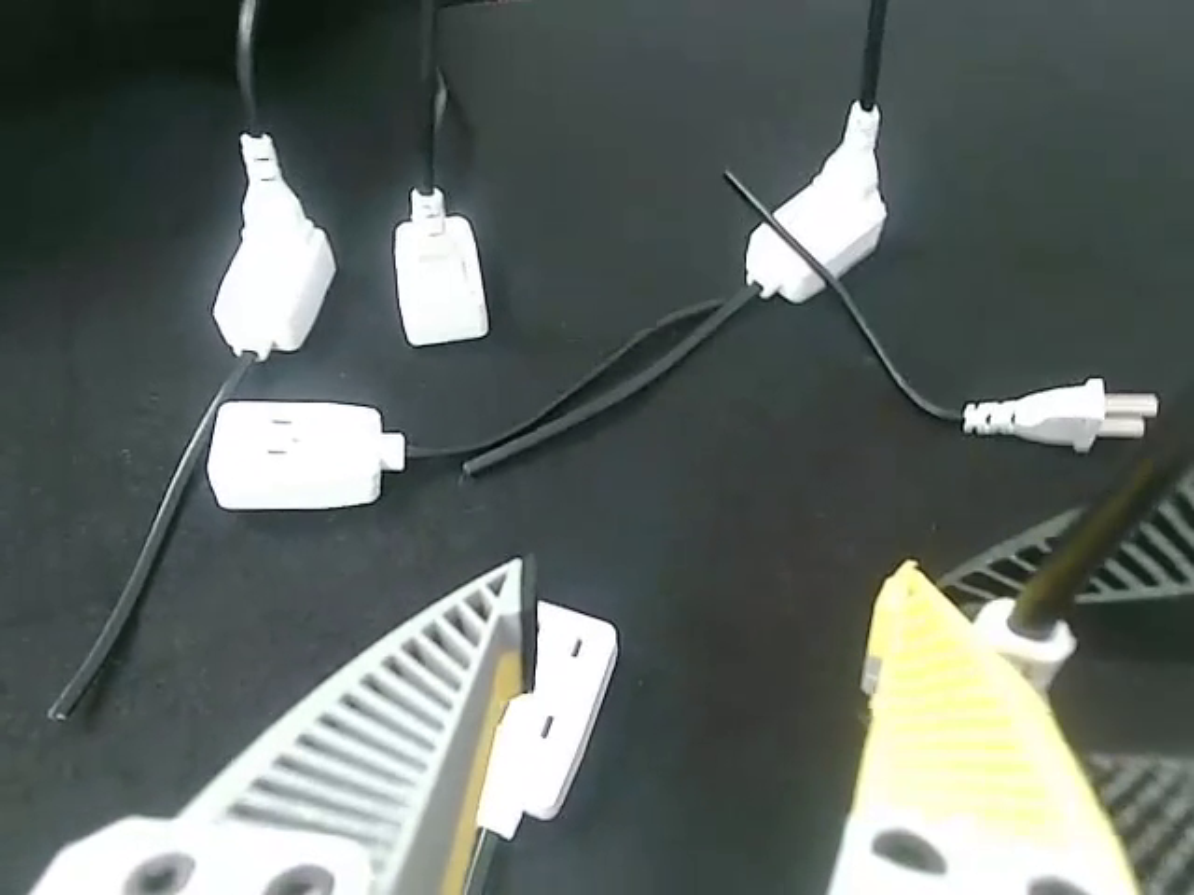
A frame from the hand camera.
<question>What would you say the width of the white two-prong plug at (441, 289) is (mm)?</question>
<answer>Close to 30 millimeters.</answer>
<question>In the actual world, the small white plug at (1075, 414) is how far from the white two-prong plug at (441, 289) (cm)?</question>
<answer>About 21.2 centimeters, straight-line.</answer>
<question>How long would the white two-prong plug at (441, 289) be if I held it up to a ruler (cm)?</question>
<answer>Around 5.1 centimeters, longest side.</answer>
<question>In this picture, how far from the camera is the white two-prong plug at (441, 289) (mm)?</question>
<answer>Around 296 millimeters.</answer>
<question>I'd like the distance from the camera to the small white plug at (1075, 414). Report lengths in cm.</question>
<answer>Roughly 27.0 centimeters.</answer>
